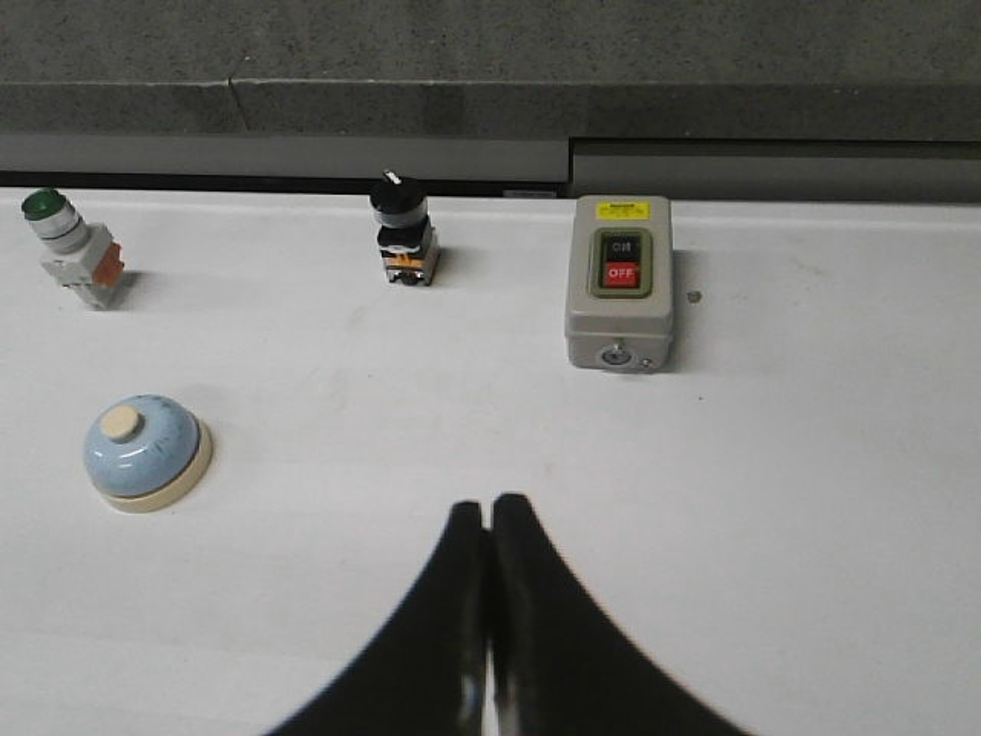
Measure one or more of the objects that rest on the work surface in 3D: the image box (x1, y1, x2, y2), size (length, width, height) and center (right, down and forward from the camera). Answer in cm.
blue round push button: [84, 394, 212, 512]; [5.8, 4.7, 4.2]; [-18.2, 4.6, 40.7] cm
gray switch box: [566, 196, 673, 373]; [9.5, 5.6, 5.4]; [7.6, -4.8, 44.7] cm

